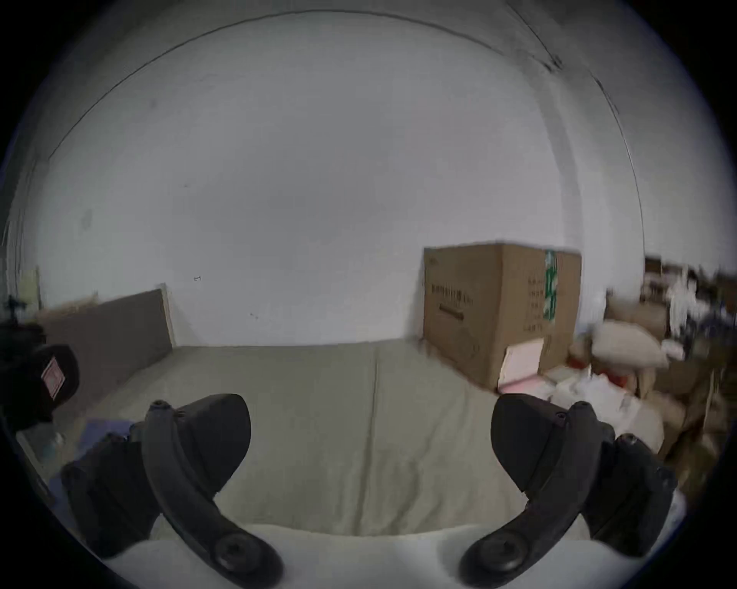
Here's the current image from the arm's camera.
Q: Verify: pixel (x=363, y=166) has smaller depth from the camera than pixel (x=450, y=247). Answer yes or no.
A: No
Q: Give me the range from the camera to pixel (x=311, y=427).
A: Around 498 mm.
Q: please estimate depth for pixel (x=262, y=273)
A: Estimated at 1019 mm.
Q: How distant is pixel (x=450, y=247) from pixel (x=311, y=427)?
A: The distance is about 834 mm.
